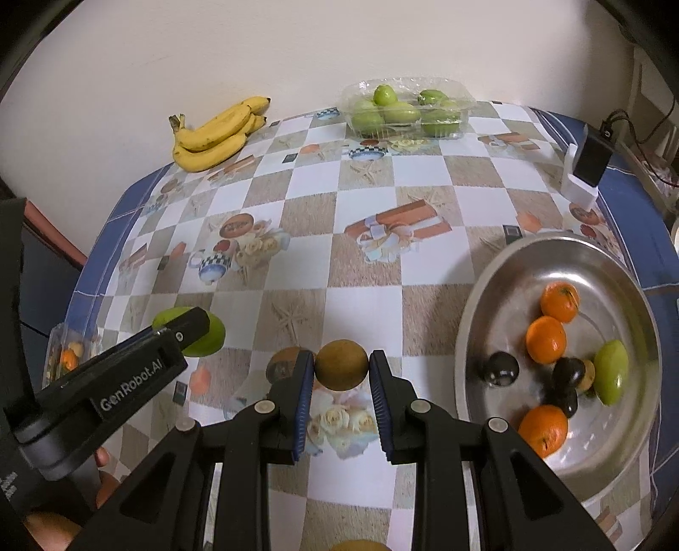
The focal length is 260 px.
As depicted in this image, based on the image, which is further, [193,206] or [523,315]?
[193,206]

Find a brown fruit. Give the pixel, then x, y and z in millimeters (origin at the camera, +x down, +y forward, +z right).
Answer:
(342, 371), at (37, 116, 2)

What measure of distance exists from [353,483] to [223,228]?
0.323m

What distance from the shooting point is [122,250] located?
0.390 meters

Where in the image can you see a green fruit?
(611, 372)

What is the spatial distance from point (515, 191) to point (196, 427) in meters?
0.338

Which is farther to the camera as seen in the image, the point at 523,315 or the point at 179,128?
the point at 179,128

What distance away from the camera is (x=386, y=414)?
78mm

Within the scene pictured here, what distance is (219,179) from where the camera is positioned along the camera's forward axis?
37.5 centimetres

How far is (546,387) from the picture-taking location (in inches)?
5.83

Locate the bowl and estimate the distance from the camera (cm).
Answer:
(484,297), 16.9 cm

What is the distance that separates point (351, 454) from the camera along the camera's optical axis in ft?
0.551

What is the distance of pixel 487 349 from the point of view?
0.173 meters

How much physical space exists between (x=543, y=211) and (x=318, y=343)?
0.279m

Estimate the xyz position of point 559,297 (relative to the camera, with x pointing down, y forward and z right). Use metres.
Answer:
(0.005, 0.148, 0.172)

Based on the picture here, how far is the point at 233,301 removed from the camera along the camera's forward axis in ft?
0.844

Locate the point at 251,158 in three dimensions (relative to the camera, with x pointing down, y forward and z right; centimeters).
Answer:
(-22.4, 38.2, -14.7)

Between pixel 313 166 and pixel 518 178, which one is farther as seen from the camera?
pixel 313 166

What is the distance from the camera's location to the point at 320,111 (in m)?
0.408

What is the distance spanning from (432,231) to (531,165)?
19.9cm

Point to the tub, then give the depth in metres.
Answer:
(461,106), 0.244 metres
